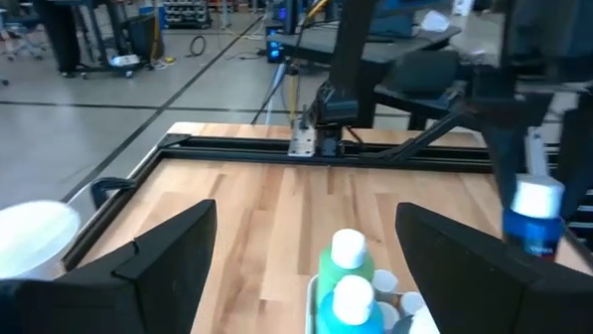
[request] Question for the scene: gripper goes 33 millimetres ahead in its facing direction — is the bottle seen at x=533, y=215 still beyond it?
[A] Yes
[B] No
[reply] A
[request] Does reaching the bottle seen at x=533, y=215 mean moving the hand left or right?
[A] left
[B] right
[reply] B
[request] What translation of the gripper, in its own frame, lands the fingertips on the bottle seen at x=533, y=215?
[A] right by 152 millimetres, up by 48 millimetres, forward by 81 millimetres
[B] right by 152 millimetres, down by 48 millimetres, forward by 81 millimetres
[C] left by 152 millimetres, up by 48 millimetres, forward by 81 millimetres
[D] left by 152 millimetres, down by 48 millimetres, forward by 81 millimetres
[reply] B
